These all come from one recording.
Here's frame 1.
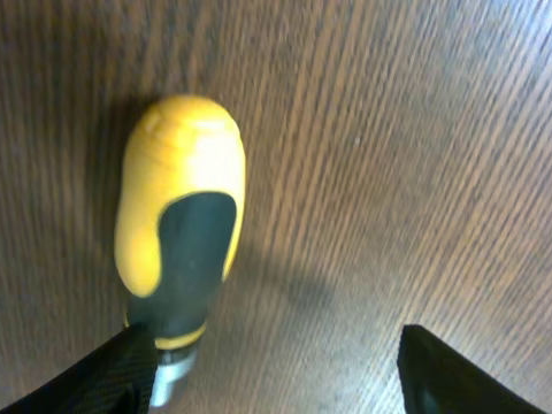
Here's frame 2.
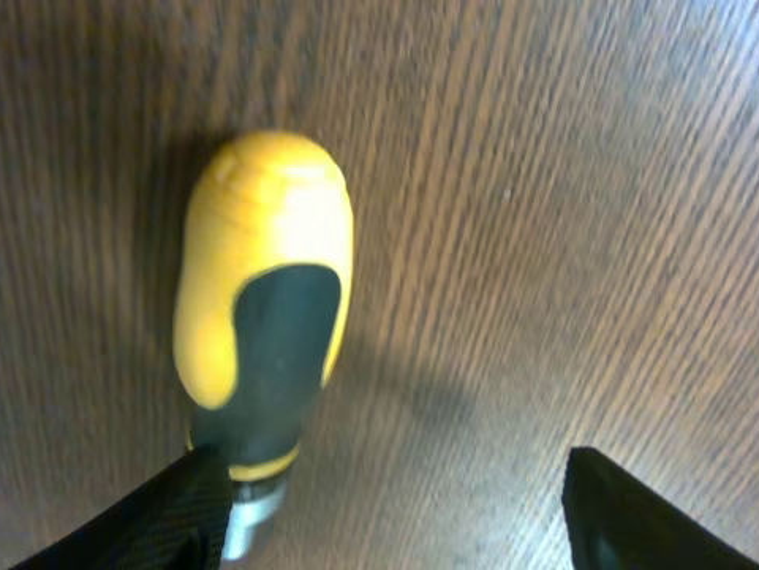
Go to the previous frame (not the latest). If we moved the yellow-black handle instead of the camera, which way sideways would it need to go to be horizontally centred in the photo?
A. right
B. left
A
